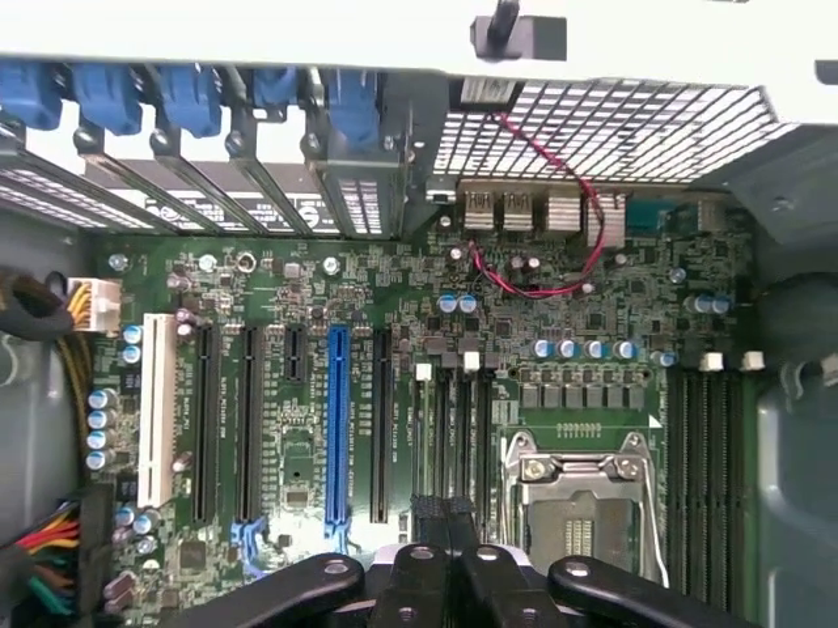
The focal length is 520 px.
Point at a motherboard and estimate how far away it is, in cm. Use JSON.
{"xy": [335, 380], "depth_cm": 23.9}
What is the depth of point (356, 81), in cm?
12.5
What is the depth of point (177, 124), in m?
0.133
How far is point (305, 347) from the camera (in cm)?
24.5
